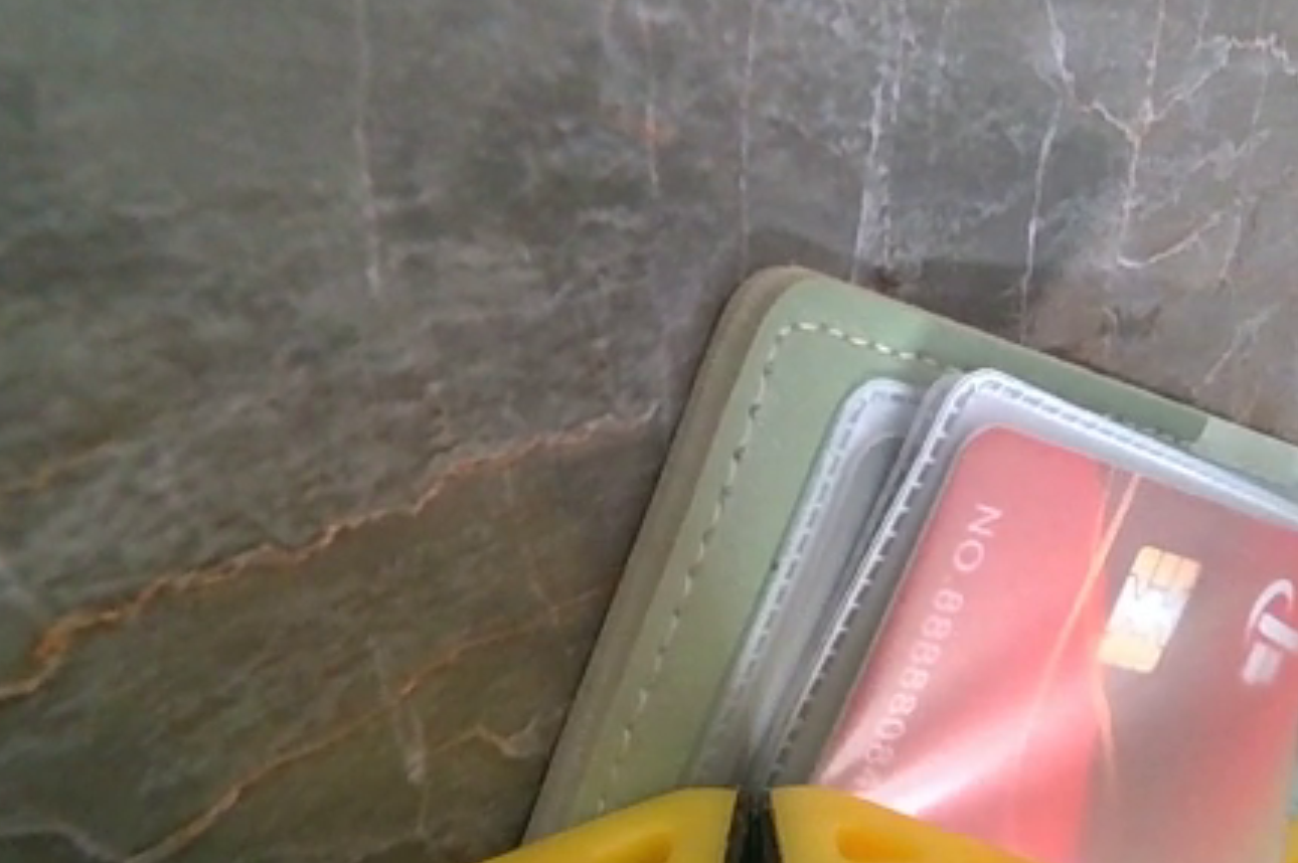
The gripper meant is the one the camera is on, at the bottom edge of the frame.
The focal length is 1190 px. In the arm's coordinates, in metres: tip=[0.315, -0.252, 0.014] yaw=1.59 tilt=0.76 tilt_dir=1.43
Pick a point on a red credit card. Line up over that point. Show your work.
Red credit card: pixel (1100, 638)
Going straight down, the gripper lands at: (697, 794)
Offset right in the picture ~ 0.029 m
Offset up in the picture ~ 0.009 m
Picture right, in the arm's axes = (cos(yaw), sin(yaw)) = (cos(1.59), sin(1.59)) = (-0.019, 1.000)
Picture up, in the arm's axes = (-sin(yaw), cos(yaw)) = (-1.000, -0.019)
Move = offset right * picture right + offset up * picture up = 0.029 * (-0.019, 1.000) + 0.009 * (-1.000, -0.019) = (-0.010, 0.029) m
Target = tip + move = (0.315, -0.252) + (-0.010, 0.029) = (0.305, -0.223) m
Distance to move = sqrt((-0.010)**2 + 0.029**2) = 0.031 m
Lined up to begin with (within 0.02 m)? 0.031 >= 0.02, so no
